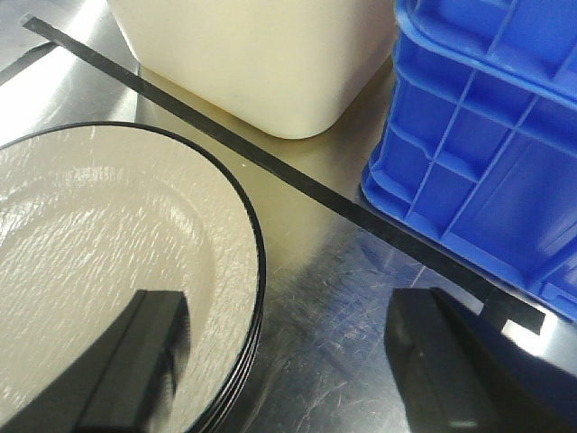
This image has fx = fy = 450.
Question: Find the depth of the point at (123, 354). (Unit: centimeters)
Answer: 8.2 cm

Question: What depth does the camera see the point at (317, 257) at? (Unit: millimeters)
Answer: 338 mm

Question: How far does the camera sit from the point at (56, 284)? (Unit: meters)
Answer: 0.287 m

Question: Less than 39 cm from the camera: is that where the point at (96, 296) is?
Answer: yes

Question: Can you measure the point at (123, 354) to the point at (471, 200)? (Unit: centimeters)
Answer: 26.1 cm

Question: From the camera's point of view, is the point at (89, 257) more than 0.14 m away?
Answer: yes

